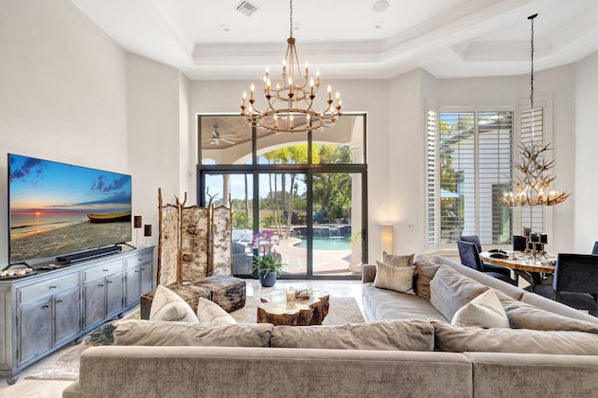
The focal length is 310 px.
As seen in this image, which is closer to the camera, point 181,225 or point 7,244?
point 7,244

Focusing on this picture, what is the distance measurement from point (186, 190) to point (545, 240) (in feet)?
18.0

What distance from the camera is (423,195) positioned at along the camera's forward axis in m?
5.40

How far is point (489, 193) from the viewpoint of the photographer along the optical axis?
5656mm

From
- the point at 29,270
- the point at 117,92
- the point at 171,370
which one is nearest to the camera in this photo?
the point at 171,370

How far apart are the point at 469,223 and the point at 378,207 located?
1.66m

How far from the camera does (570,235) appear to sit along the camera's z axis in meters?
5.16

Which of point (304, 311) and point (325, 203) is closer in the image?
point (304, 311)

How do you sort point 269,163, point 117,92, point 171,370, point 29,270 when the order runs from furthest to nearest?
point 269,163, point 117,92, point 29,270, point 171,370

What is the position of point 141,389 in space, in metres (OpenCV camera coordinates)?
(-0.73, 0.88, 1.45)

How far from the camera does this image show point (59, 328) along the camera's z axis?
3013mm

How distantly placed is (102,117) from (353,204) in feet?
14.2

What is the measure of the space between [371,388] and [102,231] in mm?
3857

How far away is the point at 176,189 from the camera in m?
5.29

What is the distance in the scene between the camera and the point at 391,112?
575cm

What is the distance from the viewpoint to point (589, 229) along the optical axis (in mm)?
4836

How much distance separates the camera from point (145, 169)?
203 inches

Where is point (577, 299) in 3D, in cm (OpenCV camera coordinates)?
(287, 104, 320)

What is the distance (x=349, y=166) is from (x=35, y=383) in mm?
5044

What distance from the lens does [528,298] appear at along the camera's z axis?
7.77 feet

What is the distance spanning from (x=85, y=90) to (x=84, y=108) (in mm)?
247

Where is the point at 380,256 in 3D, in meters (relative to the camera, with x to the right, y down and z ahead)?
(1.51, 1.05, 5.73)

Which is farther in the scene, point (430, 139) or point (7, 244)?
point (430, 139)
